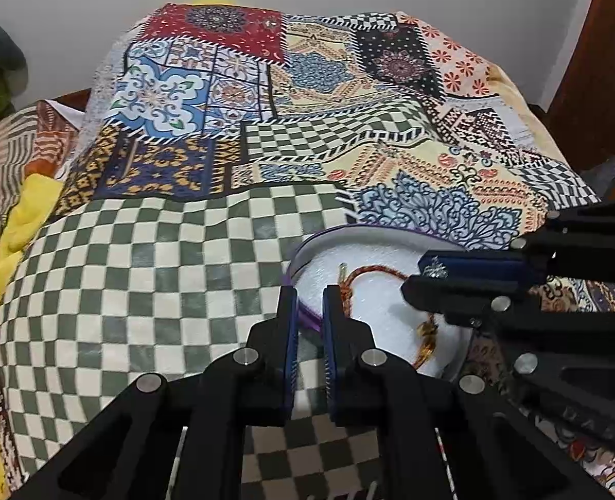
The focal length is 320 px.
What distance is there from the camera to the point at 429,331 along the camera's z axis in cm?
14.6

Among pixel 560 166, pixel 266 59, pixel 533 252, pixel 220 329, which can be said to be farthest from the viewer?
pixel 266 59

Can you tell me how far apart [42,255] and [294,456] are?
0.622 feet

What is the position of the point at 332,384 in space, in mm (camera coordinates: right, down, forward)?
(6, 36, 80)

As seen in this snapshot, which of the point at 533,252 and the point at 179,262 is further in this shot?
the point at 179,262

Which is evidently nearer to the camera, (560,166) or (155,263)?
(155,263)

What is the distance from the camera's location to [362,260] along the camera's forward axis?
16.9 centimetres

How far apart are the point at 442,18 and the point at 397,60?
1.03 meters

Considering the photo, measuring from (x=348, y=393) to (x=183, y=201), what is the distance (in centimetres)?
17.0

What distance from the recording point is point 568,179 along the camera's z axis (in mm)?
268

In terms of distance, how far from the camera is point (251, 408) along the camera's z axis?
0.230 feet

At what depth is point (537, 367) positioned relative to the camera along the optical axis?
69 mm

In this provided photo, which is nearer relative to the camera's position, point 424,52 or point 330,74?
point 330,74

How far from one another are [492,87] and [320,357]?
0.60 metres

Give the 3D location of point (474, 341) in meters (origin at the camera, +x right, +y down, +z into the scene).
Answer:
(0.092, 0.053, 0.154)

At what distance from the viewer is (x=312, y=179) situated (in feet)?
0.74

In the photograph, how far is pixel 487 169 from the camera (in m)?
0.24

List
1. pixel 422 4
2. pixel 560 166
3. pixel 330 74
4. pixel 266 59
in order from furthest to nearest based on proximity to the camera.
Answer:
pixel 422 4 > pixel 330 74 > pixel 266 59 > pixel 560 166

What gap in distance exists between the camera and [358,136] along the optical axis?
10.31 inches

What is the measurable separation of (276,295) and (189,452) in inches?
4.92

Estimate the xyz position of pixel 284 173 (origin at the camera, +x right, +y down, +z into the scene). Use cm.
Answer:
(-1.7, -5.6, 22.9)

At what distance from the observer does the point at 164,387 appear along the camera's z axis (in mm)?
69

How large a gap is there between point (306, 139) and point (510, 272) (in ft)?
0.78
